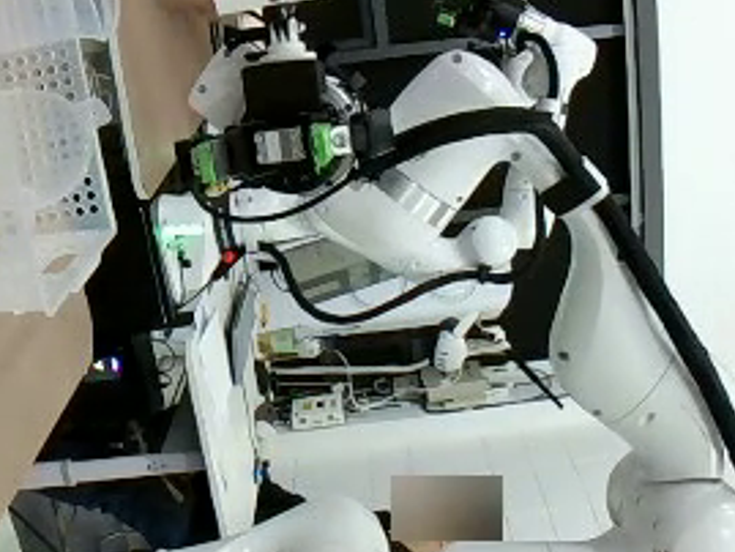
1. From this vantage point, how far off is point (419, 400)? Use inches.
I'd say 198.5 inches.
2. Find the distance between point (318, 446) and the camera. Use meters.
Roughly 4.806 meters.
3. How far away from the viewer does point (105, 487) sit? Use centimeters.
The camera is 250.1 centimeters from point (105, 487).
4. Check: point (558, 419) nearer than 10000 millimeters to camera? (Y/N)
Y
